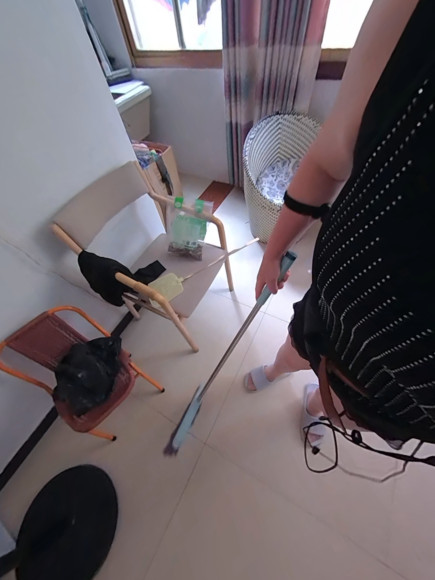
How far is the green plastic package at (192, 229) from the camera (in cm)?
110.2
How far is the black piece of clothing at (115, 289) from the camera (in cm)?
98.8
